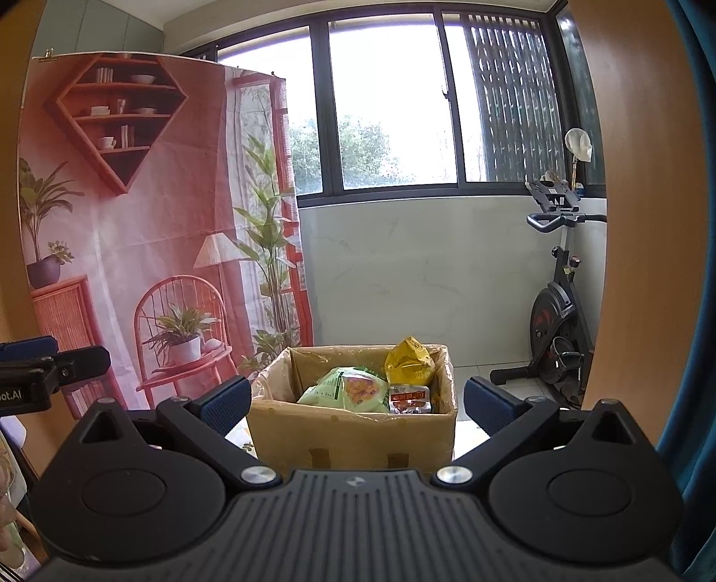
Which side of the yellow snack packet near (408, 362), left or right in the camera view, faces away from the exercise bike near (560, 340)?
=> left
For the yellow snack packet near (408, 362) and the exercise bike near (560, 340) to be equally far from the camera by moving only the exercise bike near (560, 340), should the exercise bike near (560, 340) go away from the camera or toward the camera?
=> toward the camera
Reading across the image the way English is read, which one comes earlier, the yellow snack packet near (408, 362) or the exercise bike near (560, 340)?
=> the yellow snack packet
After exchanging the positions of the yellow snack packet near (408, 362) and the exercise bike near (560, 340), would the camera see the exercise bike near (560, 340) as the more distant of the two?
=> no
